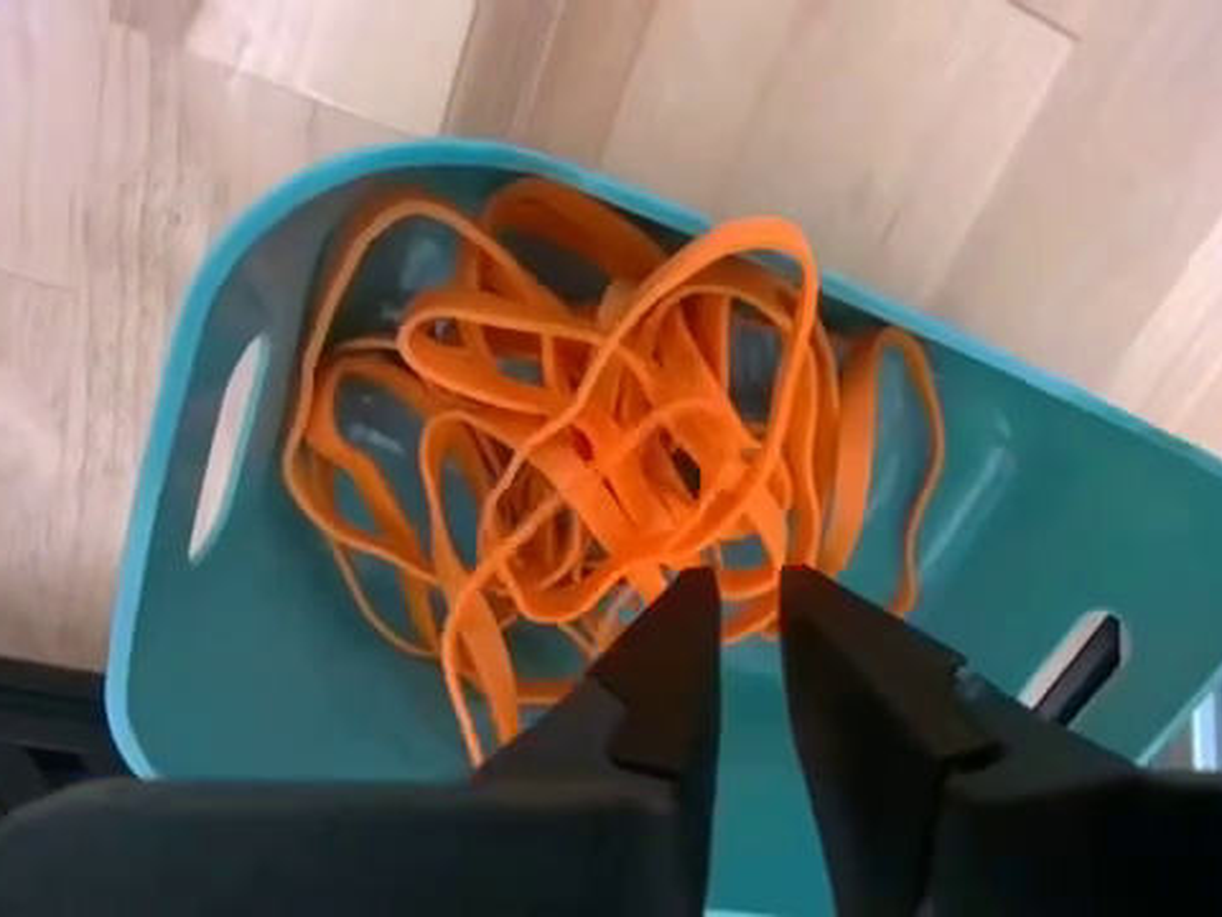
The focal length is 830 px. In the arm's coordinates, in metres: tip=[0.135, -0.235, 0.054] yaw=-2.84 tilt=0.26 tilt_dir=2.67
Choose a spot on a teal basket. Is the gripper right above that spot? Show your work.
Teal basket: pixel (1093, 520)
Where the gripper would land: (700, 508)
Offset right in the picture: about 0.074 m
Offset up in the picture: about -0.012 m
Picture right, in the arm's axes = (cos(yaw), sin(yaw)) = (cos(-2.84), sin(-2.84)) = (-0.955, -0.297)
Picture up, in the arm's axes = (-sin(yaw), cos(yaw)) = (0.297, -0.955)
Move = offset right * picture right + offset up * picture up = 0.074 * (-0.955, -0.297) + (-0.012) * (0.297, -0.955) = (-0.074, -0.011) m
Target = tip + move = (0.135, -0.235) + (-0.074, -0.011) = (0.061, -0.246) m
Distance to move = sqrt((-0.074)^2 + (-0.011)^2) = 0.075 m
Lined up (within 0.02 m)? 0.075 >= 0.02, so no
